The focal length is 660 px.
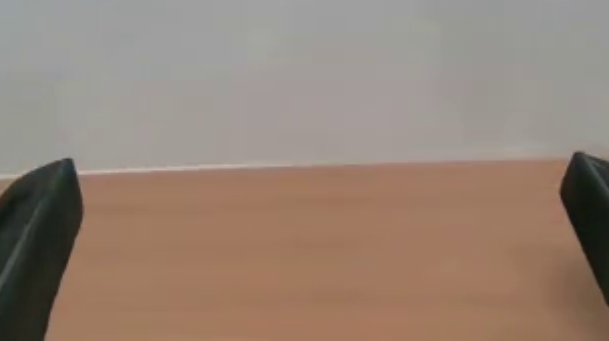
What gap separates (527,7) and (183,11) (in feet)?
1.402

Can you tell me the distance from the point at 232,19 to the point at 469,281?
436 mm

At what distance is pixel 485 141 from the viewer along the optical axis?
0.907 metres

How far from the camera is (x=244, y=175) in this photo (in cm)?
90.7

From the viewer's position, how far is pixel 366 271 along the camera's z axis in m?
0.674

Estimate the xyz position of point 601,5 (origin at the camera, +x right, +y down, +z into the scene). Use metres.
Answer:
(0.368, -0.204, 0.834)

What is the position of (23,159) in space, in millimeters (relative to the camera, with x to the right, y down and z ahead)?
(-387, -15, 889)

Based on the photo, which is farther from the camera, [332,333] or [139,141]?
[139,141]

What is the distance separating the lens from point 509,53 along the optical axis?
85.6cm

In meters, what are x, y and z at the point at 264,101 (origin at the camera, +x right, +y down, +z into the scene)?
(-0.053, -0.092, 0.881)

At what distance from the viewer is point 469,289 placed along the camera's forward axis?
0.633m

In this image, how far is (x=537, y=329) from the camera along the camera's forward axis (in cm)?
57.1

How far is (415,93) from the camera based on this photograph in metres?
0.877

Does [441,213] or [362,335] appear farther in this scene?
[441,213]

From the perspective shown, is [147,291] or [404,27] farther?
[404,27]

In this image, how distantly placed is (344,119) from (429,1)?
0.184m

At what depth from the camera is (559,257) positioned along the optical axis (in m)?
0.671

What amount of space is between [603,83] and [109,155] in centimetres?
67.2

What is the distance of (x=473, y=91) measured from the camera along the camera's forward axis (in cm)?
87.6

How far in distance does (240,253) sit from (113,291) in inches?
5.57

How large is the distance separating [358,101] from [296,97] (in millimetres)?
83
